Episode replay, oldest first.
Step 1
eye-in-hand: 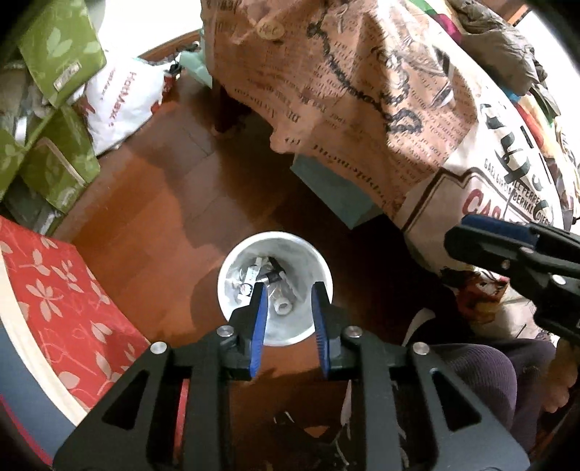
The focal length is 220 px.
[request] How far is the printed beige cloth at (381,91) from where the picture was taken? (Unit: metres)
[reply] 0.18 m.
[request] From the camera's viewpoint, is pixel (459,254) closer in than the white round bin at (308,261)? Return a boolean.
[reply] True
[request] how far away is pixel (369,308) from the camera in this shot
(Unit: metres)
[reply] 0.56 m.
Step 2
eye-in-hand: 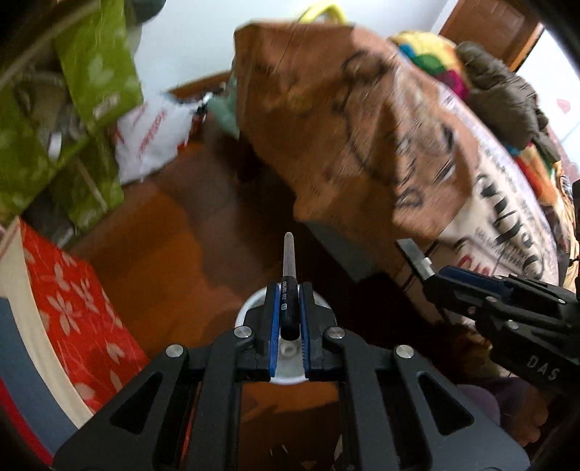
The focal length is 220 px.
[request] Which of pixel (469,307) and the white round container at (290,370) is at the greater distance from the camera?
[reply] The white round container at (290,370).
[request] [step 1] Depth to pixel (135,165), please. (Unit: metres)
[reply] 0.50 m.
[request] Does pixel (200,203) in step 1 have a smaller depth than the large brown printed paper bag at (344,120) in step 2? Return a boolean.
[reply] False
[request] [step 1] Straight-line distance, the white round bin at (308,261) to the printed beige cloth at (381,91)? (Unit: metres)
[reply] 0.30 m.
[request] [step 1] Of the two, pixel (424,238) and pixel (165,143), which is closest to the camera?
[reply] Pixel (424,238).
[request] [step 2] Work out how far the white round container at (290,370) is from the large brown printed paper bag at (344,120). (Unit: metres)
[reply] 0.45 m.
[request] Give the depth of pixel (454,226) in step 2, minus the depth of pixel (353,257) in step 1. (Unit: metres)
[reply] -0.35 m.
